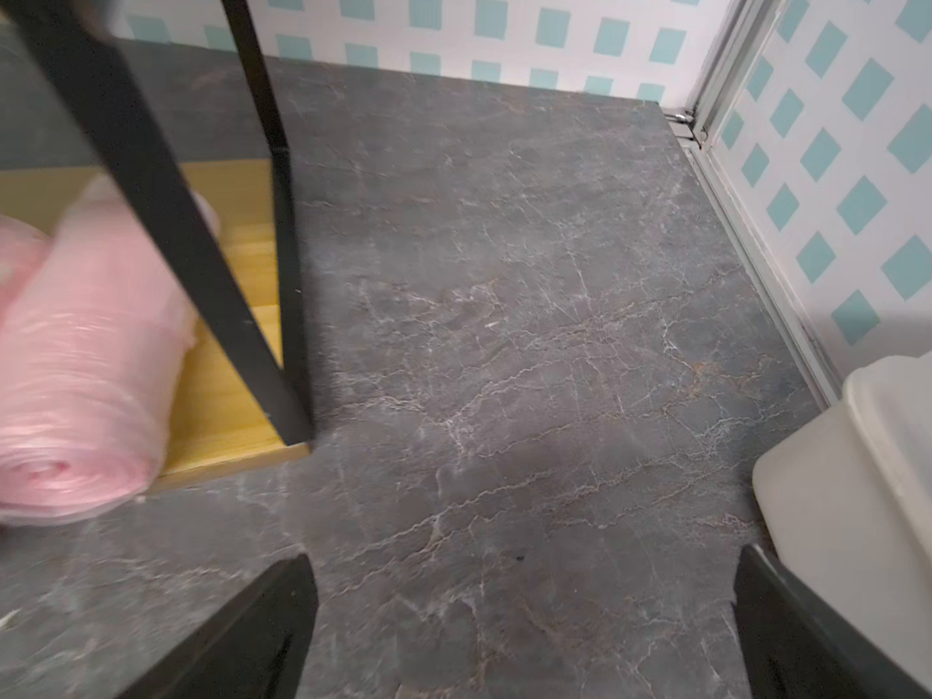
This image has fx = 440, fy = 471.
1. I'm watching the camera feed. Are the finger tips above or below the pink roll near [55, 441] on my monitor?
In the picture, the finger tips are below the pink roll near [55, 441].
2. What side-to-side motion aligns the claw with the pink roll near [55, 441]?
Something like 14.5 cm left.
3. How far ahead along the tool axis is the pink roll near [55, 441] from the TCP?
4.6 cm.
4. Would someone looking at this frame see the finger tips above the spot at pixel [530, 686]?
Yes.
